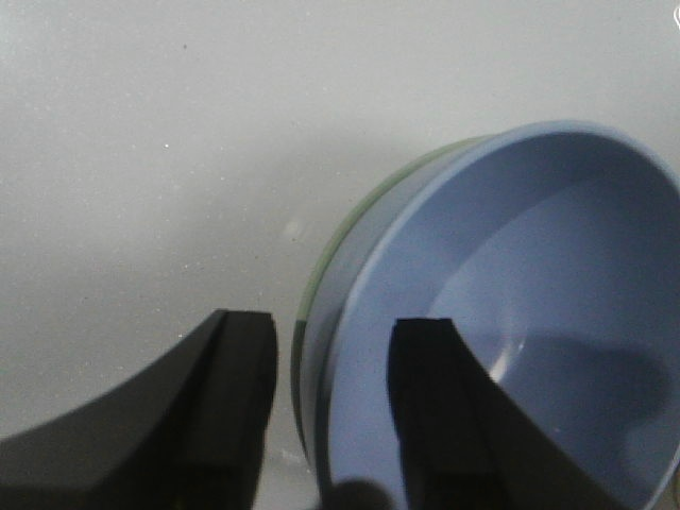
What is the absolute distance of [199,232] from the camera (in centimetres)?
19.3

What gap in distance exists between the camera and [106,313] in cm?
18.8

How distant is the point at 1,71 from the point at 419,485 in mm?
186

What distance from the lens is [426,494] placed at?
74 mm

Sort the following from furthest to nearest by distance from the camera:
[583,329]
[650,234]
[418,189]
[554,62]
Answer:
[554,62] > [583,329] > [650,234] > [418,189]

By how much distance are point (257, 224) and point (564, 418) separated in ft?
0.429

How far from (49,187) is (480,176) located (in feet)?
0.481

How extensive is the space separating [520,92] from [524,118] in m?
0.010

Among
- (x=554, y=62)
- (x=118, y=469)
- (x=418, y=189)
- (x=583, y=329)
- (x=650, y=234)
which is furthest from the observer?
(x=554, y=62)

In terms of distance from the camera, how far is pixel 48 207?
0.599ft

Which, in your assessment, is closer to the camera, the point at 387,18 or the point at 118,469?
the point at 118,469

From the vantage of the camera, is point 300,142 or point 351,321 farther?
point 300,142

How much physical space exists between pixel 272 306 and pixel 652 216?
132 mm

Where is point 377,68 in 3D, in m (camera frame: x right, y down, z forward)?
(0.014, -0.063, 0.203)

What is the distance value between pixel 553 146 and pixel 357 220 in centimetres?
7.4

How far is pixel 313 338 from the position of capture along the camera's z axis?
0.427ft

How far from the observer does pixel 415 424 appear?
8.3cm

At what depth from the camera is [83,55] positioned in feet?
0.600

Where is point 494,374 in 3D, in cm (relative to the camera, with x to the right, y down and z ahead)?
(5.8, 5.4, 19.6)

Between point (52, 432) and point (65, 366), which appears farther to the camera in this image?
point (65, 366)

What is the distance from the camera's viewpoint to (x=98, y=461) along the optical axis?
6.4cm

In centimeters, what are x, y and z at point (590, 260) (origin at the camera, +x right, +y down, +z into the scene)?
(8.8, 1.0, 18.5)

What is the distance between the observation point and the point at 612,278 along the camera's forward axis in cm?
18.2
